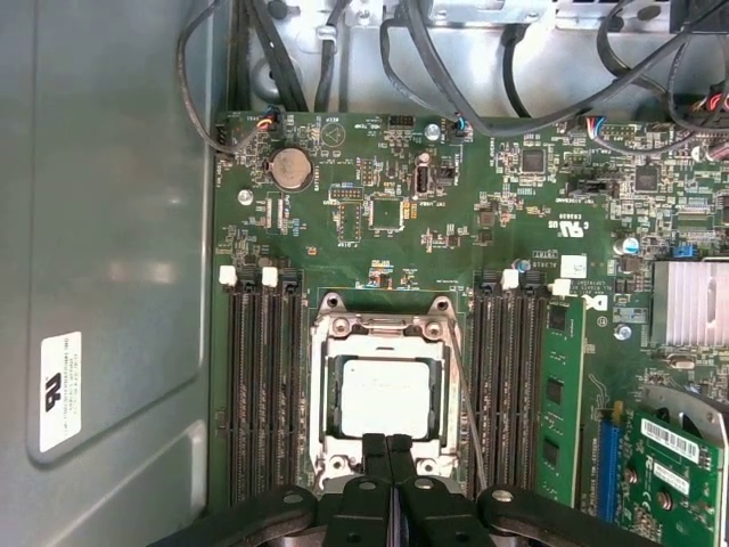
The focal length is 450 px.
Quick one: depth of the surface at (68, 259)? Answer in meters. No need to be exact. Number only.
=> 0.13
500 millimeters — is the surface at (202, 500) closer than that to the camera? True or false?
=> true
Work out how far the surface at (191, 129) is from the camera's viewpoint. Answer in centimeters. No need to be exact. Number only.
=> 21
